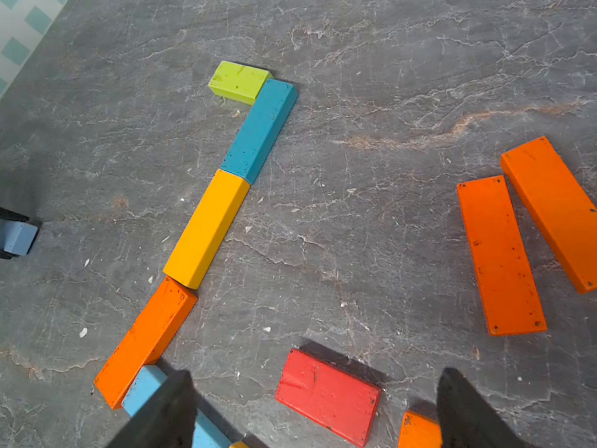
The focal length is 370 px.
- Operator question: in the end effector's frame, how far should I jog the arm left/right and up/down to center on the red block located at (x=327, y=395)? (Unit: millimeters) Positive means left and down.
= (-5, +117)
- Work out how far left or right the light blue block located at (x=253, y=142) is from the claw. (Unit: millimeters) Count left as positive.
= +56
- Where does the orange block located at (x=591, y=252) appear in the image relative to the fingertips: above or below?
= above
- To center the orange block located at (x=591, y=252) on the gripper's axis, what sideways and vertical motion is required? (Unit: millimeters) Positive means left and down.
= (-155, +36)
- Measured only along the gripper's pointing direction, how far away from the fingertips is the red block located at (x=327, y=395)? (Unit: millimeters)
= 87
